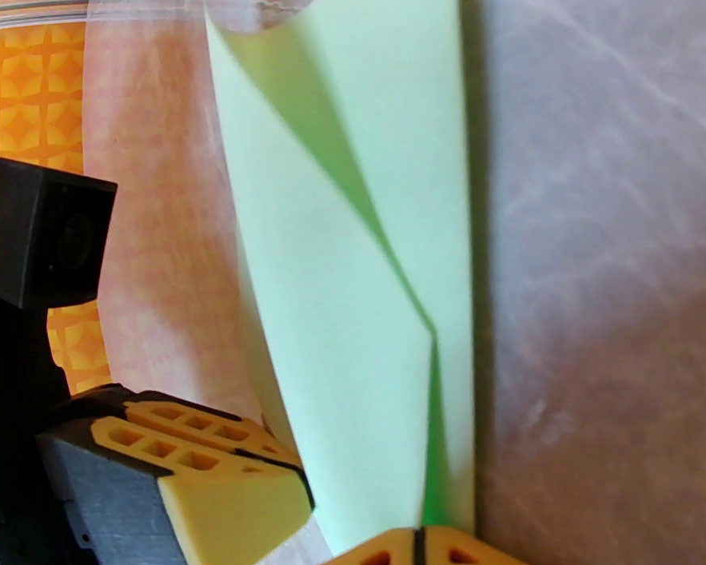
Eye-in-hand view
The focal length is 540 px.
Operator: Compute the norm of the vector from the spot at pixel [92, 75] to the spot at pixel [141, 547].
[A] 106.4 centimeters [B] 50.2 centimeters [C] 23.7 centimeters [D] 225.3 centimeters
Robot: B
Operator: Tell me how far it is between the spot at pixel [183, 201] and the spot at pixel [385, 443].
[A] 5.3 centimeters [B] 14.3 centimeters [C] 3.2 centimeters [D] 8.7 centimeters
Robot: B
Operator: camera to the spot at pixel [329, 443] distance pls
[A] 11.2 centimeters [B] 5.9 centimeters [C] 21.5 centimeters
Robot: A
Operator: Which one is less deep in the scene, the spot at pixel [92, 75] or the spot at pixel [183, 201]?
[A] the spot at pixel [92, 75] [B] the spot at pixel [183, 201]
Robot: B
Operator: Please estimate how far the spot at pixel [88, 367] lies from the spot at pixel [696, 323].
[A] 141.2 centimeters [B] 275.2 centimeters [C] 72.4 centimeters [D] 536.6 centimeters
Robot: C
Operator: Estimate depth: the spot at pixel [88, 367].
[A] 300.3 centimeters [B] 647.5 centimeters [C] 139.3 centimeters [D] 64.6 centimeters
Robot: D
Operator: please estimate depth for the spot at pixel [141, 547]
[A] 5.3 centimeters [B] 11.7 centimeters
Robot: B
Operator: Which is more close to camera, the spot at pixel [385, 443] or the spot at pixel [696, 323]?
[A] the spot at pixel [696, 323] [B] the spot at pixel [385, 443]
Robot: A
